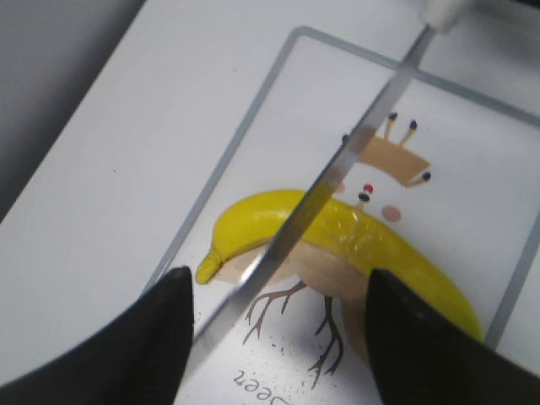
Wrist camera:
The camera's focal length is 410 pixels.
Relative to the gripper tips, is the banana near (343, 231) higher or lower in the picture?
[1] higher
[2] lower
[1]
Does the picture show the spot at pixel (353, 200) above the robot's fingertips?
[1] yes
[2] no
[1]
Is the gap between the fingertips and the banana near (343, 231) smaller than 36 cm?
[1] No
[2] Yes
[2]
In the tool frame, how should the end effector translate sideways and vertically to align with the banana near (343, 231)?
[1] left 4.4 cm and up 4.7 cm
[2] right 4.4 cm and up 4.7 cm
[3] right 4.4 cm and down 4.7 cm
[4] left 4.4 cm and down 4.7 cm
[3]
